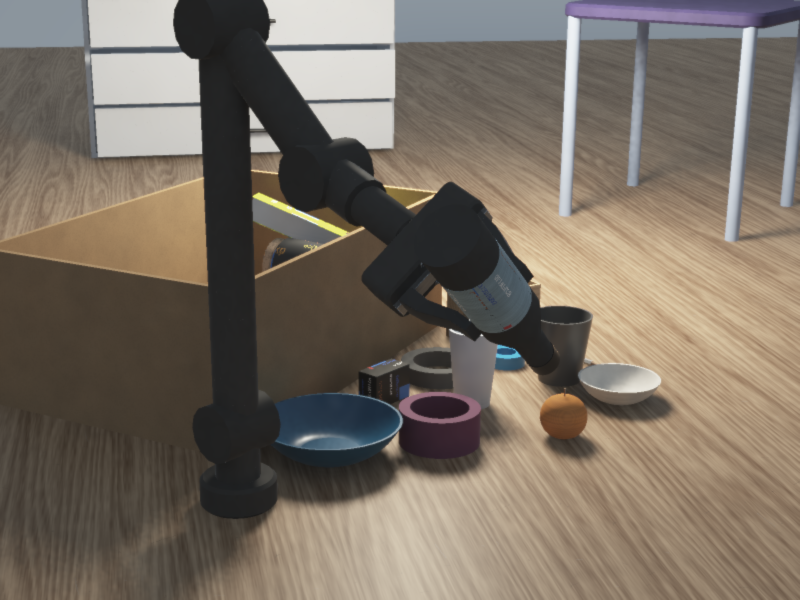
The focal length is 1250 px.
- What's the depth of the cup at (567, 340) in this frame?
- About 1.76 m from the camera.
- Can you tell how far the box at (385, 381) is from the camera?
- Somewhere near 1.71 m.
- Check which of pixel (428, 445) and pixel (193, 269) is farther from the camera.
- Pixel (193, 269).
